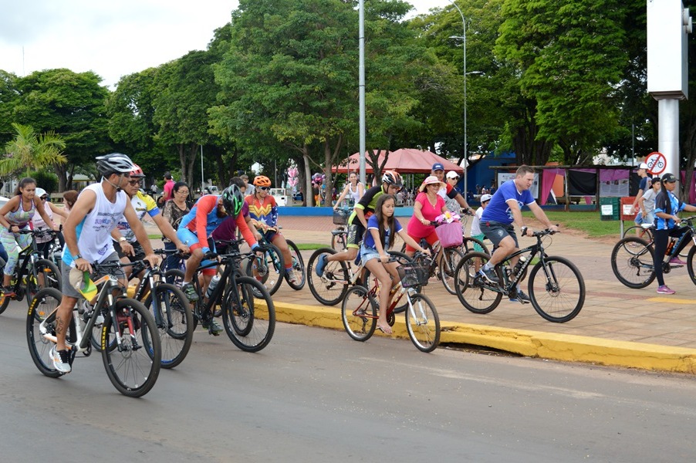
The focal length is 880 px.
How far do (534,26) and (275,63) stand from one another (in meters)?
11.4

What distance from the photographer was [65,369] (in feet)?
22.5

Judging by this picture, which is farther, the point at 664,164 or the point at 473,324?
the point at 664,164

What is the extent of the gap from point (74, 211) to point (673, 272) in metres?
10.8

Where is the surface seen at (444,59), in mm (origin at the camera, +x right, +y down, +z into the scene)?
(5385, -9623, 49094)

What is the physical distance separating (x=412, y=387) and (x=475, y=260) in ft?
12.5

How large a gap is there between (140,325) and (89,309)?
0.63 metres

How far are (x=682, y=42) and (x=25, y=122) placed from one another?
60.5 metres

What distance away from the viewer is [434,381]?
702 cm

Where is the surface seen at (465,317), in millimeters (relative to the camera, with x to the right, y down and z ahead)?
(1326, 969, 9867)

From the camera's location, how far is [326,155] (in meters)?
42.0

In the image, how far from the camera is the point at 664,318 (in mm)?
9523

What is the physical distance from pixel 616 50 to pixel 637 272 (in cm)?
2467

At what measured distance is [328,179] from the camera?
1657 inches

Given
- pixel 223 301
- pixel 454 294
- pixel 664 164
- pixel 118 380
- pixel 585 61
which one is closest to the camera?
pixel 118 380

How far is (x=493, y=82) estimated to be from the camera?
4872 cm

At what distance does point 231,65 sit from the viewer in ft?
133

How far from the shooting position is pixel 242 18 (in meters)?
41.6

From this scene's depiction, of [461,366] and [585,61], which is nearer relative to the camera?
[461,366]

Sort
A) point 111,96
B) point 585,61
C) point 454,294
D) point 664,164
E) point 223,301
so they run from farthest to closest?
point 111,96 > point 585,61 > point 664,164 > point 454,294 > point 223,301

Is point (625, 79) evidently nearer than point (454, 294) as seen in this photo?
No

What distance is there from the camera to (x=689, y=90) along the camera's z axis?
33750 mm

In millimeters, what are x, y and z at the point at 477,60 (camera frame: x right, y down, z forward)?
(7281, -9628, 49344)
